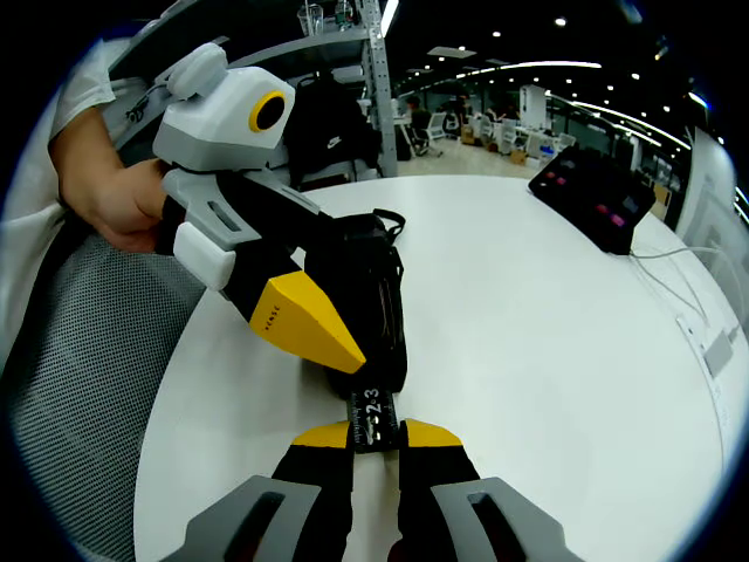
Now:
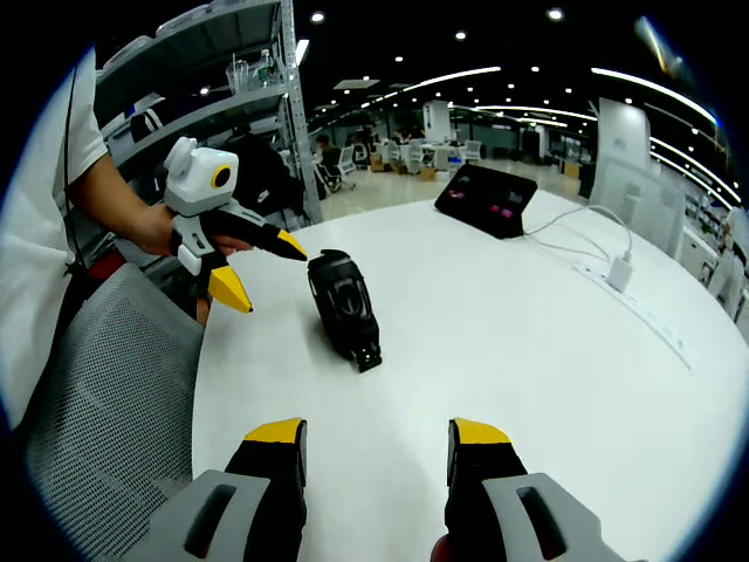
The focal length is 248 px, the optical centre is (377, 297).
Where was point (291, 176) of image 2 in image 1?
[373, 128]
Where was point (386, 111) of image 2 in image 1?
[482, 86]
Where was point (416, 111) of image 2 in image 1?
[512, 92]
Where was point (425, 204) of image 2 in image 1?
[519, 182]
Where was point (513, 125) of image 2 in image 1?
[608, 130]
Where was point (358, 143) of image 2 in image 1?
[451, 112]
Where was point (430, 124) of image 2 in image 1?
[525, 108]
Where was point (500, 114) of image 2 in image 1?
[597, 114]
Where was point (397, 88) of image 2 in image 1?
[494, 64]
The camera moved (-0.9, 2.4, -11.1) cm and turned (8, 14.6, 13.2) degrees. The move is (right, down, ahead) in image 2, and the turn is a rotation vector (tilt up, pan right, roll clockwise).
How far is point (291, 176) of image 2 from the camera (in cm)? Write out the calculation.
Match in image 1: (373, 128)
Lens distortion: too large to triangulate
Estimated depth ≈ 97.9 cm
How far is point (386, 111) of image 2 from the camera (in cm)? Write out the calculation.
Match in image 1: (482, 86)
Lens distortion: too large to triangulate
Estimated depth ≈ 460.5 cm
